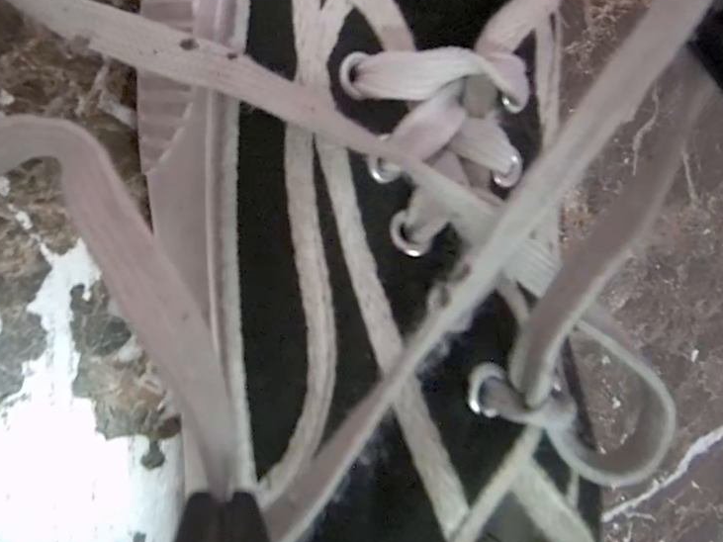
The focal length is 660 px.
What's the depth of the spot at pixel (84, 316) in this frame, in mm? Roughly 147 millimetres.
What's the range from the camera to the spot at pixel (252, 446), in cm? That's 13.6 centimetres.
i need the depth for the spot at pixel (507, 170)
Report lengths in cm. Around 14.8 centimetres.
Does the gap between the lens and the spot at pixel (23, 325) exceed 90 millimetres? Yes.
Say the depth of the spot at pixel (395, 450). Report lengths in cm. About 12.7 centimetres.
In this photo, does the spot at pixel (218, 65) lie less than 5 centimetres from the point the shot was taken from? No.
